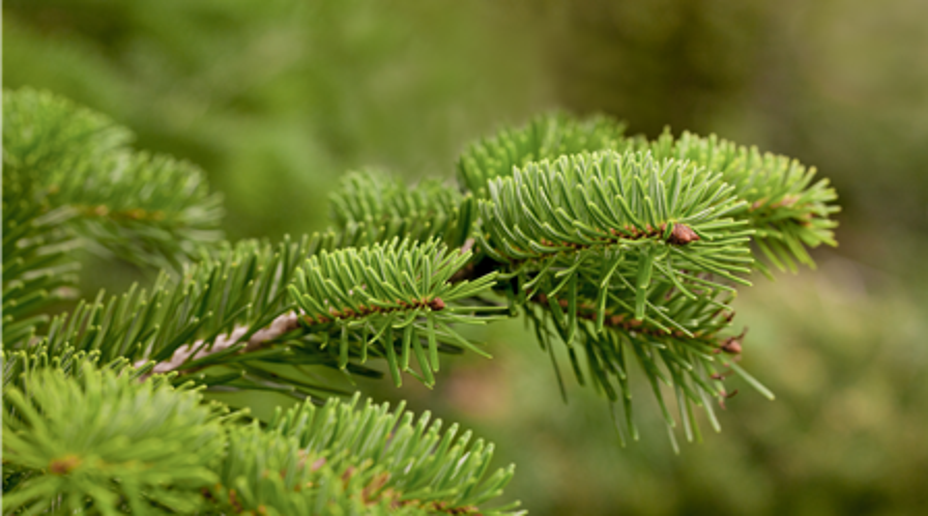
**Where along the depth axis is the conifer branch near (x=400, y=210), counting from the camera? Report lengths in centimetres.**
26.9 cm

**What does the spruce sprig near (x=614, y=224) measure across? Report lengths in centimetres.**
4.0 cm

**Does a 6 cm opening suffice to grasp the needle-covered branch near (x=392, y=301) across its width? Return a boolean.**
true

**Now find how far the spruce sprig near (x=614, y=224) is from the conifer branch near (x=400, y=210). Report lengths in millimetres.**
103 mm

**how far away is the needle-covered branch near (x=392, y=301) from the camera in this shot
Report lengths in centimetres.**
18.9 cm

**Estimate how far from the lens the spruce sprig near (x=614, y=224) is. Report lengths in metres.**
0.186 m

